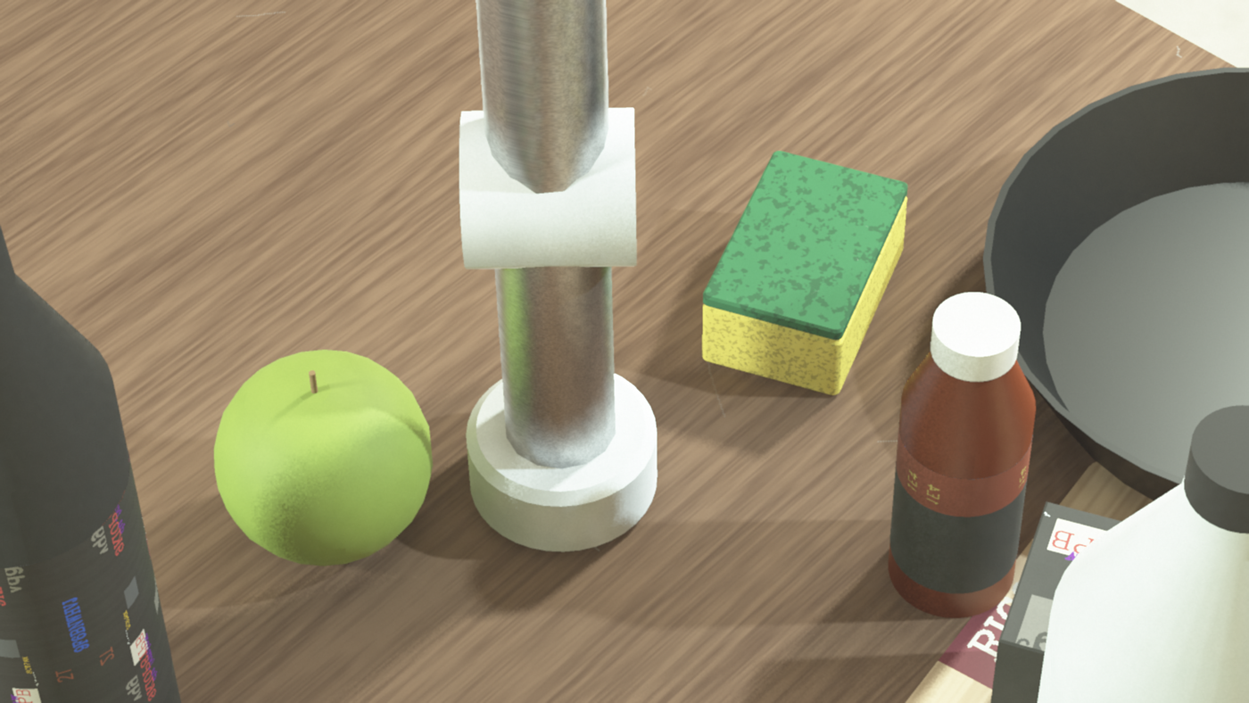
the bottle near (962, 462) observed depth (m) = 1.06
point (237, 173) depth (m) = 1.29
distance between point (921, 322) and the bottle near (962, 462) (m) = 0.18
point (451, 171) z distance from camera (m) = 1.29
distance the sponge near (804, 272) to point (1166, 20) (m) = 1.65
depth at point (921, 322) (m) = 1.23
